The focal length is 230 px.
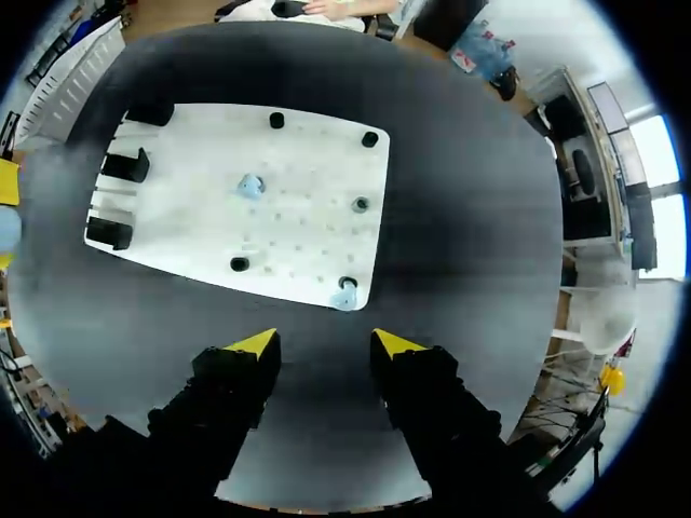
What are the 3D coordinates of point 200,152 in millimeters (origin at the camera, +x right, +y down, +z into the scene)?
(-114, -85, 159)

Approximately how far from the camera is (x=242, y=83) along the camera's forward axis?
17.3 cm

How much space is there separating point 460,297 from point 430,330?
46 millimetres

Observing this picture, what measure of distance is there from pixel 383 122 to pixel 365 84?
54mm

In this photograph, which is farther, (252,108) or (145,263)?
(252,108)

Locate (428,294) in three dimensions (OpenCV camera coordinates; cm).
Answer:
(8.6, 3.8, 19.3)

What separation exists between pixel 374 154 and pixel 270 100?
11.2 centimetres

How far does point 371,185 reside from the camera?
182mm

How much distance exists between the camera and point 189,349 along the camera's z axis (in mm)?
155

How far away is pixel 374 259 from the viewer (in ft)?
0.59

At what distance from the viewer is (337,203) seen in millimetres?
176

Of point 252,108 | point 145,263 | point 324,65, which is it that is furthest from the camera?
point 324,65

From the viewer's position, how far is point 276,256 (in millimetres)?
167

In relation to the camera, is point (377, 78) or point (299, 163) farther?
point (377, 78)

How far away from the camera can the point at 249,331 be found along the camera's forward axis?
16.6 centimetres

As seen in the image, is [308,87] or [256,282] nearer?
[256,282]

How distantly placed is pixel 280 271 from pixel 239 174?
0.276 ft

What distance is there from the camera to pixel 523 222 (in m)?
0.23

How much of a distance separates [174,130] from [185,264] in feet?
0.42

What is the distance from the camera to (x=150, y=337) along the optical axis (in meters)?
0.15

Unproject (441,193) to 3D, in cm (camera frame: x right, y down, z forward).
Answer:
(10.5, -5.7, 20.0)

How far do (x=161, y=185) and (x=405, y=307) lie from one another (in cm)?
24.0

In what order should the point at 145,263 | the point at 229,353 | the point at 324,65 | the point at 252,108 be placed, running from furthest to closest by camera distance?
the point at 324,65, the point at 252,108, the point at 145,263, the point at 229,353
